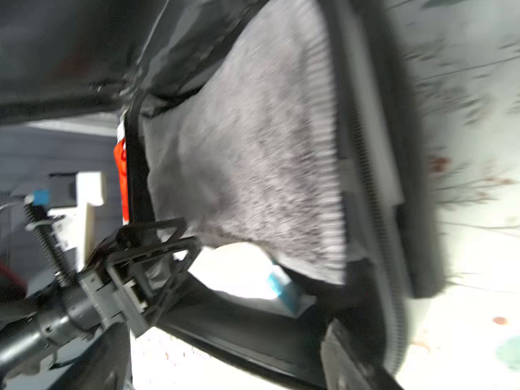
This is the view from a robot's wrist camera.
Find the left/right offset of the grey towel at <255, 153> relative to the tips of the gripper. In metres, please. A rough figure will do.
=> It's 0.03m right.
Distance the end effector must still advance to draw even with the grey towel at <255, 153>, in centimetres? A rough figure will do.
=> 17cm from the fingertips.
